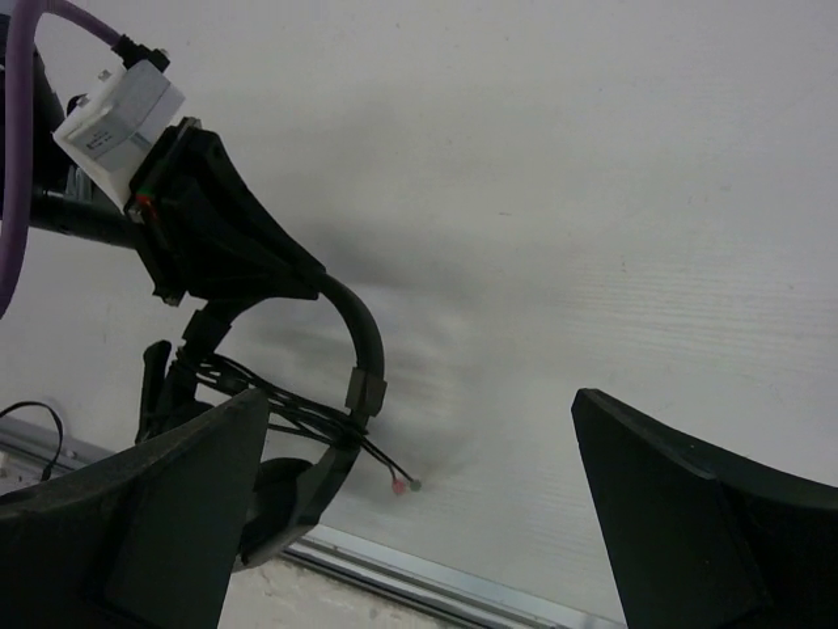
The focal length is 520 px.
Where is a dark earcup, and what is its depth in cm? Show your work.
Location: (271, 503)
Endpoints: (253, 546), (288, 459)
Size in the image = √((288 − 253)² + (546 − 459)²) = 94 px
Physical size ≈ 5.2 cm
Depth = focal length × physical size / size in the image = 520 × 5.2 / 94 = 28.8 cm
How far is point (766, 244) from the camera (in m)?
0.33
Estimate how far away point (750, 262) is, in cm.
33.2
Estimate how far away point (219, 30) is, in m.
0.55
